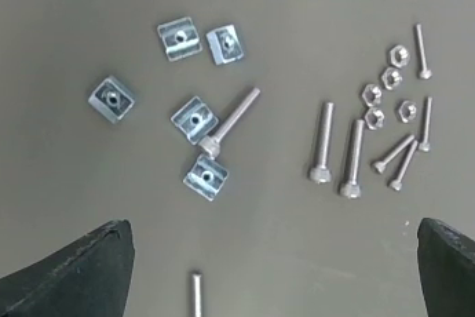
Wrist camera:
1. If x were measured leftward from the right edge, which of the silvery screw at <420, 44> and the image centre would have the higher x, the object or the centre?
the centre
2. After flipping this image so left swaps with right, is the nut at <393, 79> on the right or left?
left
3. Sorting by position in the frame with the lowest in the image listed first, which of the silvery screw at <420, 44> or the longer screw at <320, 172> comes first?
the longer screw
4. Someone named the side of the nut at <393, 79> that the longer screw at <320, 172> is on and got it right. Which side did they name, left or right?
left
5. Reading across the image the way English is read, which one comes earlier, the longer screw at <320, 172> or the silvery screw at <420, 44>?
the longer screw
